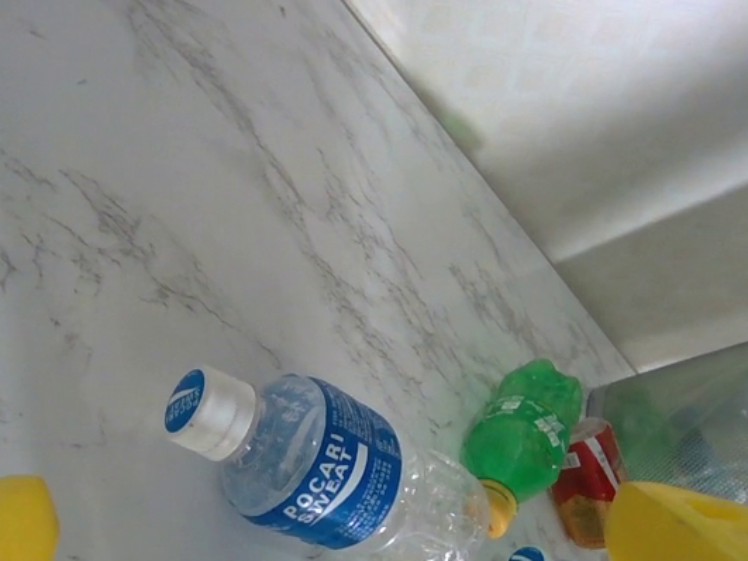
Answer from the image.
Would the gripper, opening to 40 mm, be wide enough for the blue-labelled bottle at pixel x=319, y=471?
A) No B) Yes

A

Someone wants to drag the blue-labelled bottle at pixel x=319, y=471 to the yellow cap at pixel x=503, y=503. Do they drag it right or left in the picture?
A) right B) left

A

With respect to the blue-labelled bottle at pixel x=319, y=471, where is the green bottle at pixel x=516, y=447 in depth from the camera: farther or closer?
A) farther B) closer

A

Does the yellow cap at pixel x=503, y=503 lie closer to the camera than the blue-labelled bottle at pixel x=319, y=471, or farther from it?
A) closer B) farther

B

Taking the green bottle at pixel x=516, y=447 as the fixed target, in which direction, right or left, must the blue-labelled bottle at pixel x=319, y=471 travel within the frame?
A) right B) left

A

